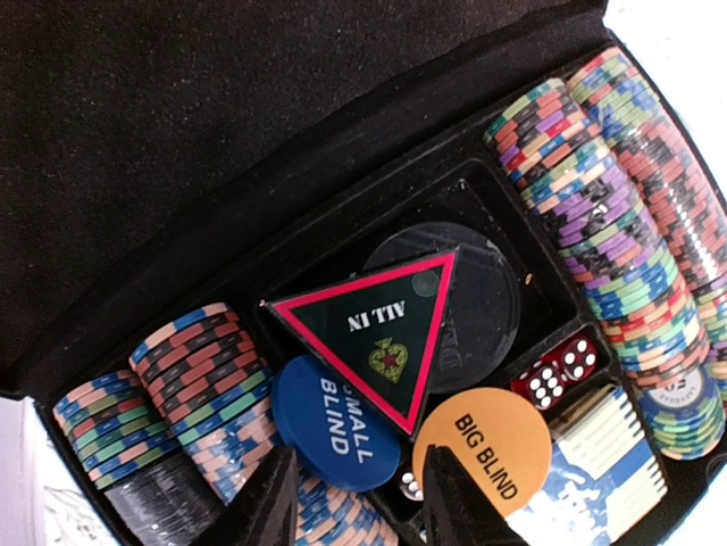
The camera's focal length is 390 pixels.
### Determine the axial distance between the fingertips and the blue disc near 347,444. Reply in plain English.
Close to 12 millimeters.

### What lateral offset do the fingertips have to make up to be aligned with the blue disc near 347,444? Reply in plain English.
Close to 4 millimeters left.

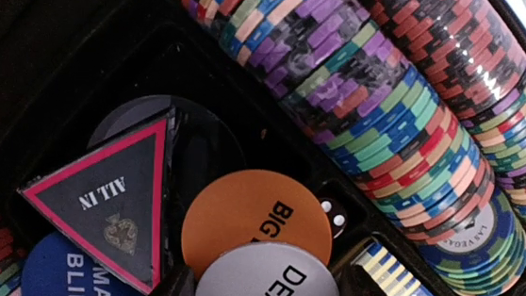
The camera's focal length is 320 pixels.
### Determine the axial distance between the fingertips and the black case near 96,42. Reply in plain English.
Close to 22 millimeters.

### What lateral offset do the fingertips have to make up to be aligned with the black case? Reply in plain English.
Close to 50 millimeters left.

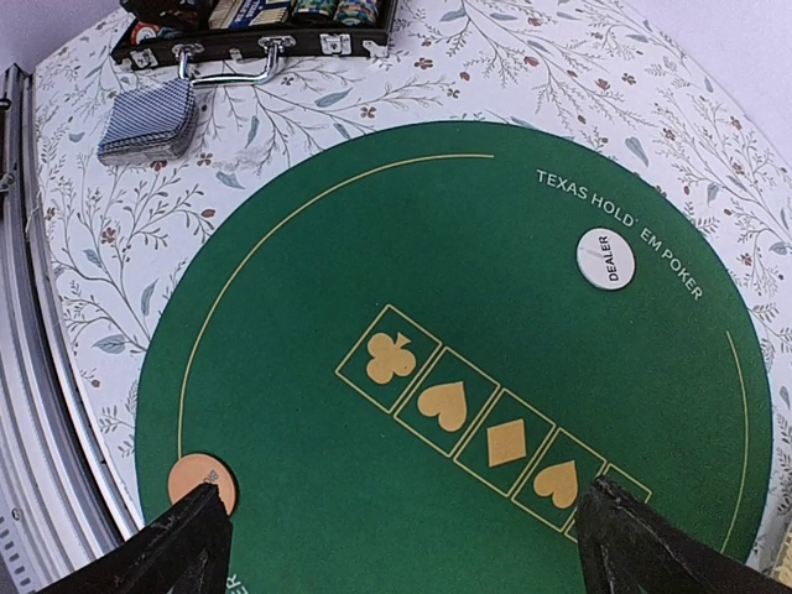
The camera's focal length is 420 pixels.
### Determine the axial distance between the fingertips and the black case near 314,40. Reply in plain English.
Close to 329 millimeters.

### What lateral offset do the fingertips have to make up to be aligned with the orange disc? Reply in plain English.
Close to 130 millimeters left.

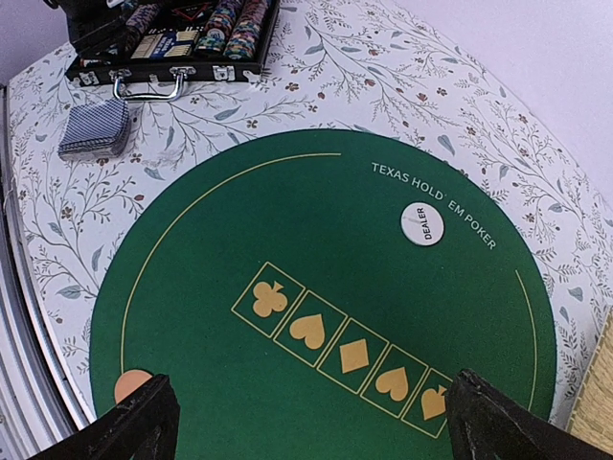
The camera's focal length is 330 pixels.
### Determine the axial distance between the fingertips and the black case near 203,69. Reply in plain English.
Close to 351 millimeters.

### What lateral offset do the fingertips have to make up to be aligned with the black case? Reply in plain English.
Close to 131 millimeters left.

